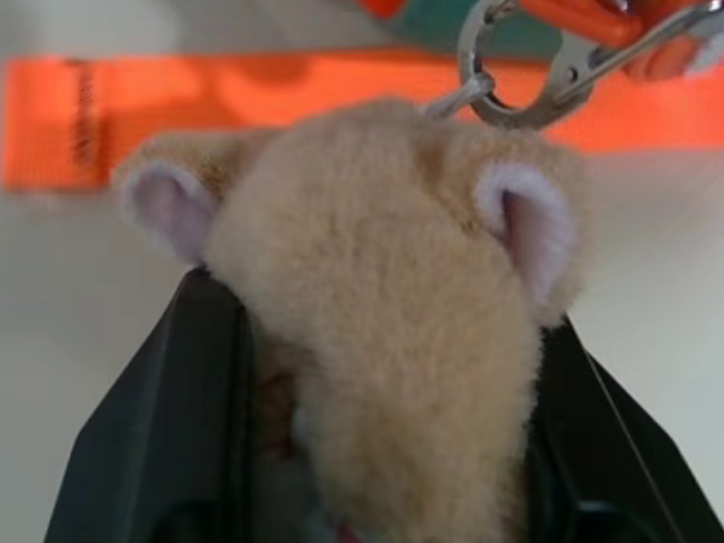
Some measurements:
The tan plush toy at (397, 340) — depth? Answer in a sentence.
The camera is 6.5 centimeters from the tan plush toy at (397, 340).
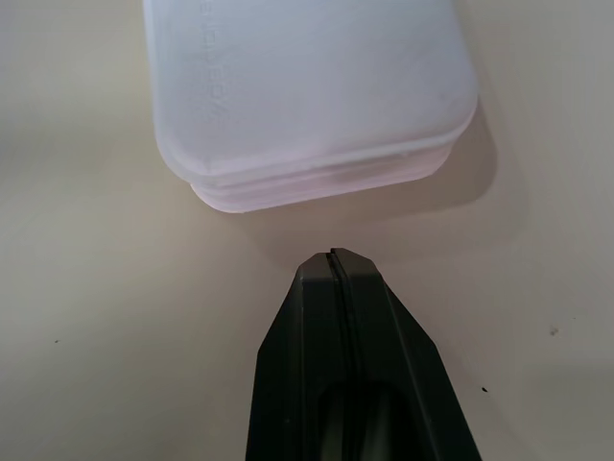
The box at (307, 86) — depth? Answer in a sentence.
The camera is 9.9 centimeters from the box at (307, 86).
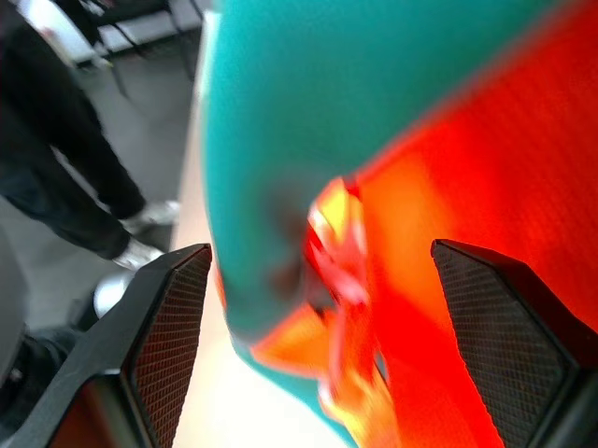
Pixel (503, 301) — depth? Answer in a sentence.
The camera is 7.1 centimeters from pixel (503, 301).
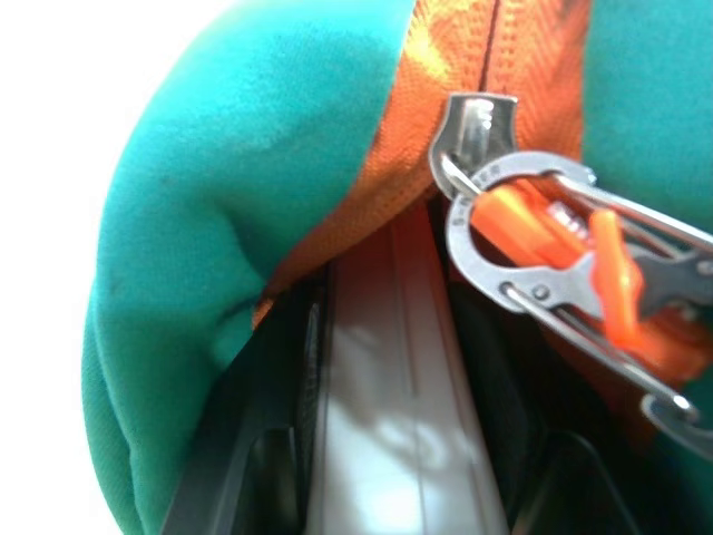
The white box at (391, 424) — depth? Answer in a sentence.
The camera is 7.0 centimeters from the white box at (391, 424).
